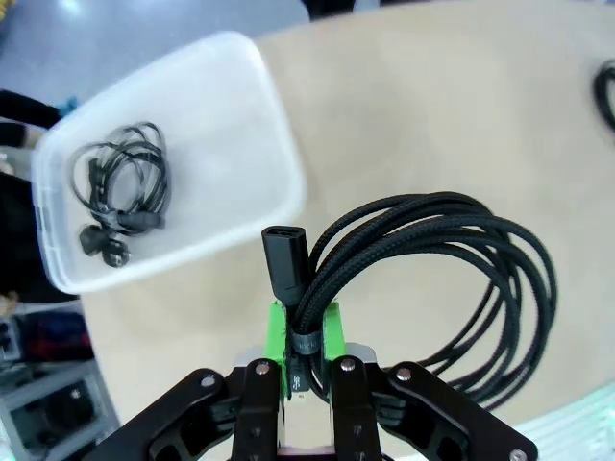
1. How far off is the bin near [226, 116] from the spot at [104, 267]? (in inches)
Around 10.3 in
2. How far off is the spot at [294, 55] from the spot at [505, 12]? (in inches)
Around 12.8 in
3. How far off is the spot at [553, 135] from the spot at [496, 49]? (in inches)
Around 5.5 in
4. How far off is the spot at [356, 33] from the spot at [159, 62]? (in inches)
Around 10.1 in
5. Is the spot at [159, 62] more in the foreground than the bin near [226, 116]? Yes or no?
Yes
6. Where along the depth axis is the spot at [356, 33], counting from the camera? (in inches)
Around 16.1 in
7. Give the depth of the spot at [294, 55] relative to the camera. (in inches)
Around 16.6 in
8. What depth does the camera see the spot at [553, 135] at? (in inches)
Around 14.5 in
